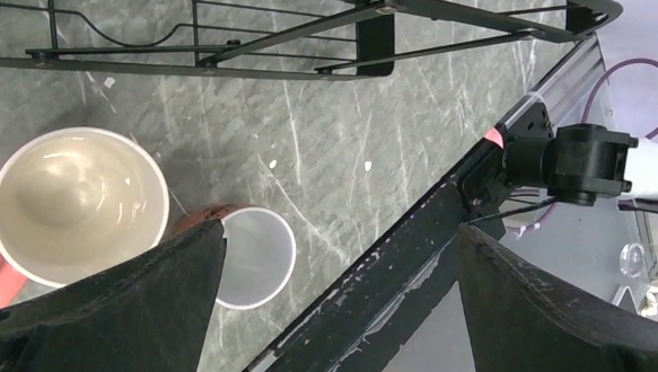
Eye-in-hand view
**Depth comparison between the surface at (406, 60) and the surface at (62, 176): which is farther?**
the surface at (406, 60)

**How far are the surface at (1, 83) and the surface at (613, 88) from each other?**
81.1 cm

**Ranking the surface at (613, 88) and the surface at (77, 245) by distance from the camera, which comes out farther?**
the surface at (613, 88)

